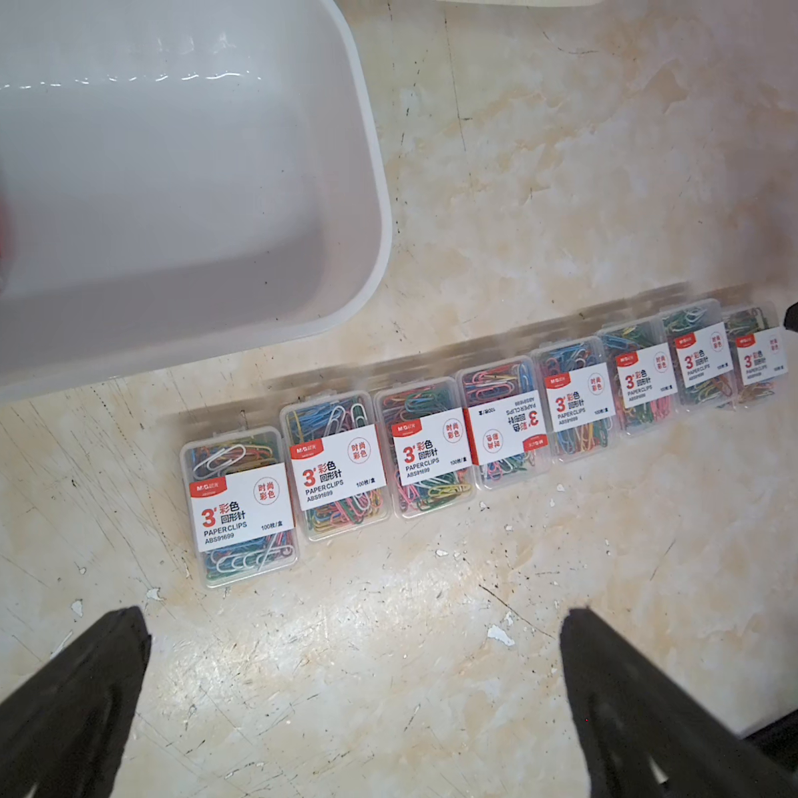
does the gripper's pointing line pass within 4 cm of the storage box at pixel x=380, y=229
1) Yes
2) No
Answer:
2
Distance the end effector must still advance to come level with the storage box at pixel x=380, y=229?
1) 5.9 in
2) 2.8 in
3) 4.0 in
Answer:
1
